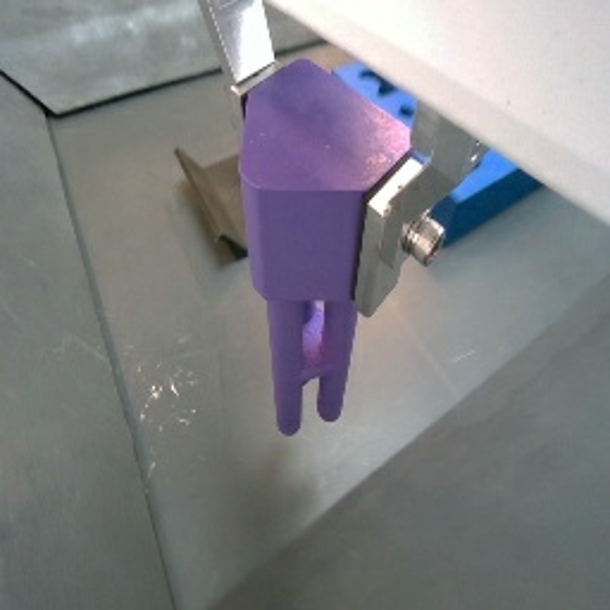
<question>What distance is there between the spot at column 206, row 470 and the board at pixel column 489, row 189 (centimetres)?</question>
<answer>35.2 centimetres</answer>
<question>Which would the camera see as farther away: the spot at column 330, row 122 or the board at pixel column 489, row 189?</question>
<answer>the board at pixel column 489, row 189</answer>
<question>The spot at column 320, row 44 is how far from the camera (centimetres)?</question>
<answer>63.1 centimetres</answer>
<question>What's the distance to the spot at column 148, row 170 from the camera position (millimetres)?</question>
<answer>451 millimetres</answer>
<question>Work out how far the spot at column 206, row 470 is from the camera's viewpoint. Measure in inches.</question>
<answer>11.2 inches</answer>
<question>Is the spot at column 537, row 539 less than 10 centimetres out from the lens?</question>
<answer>no</answer>
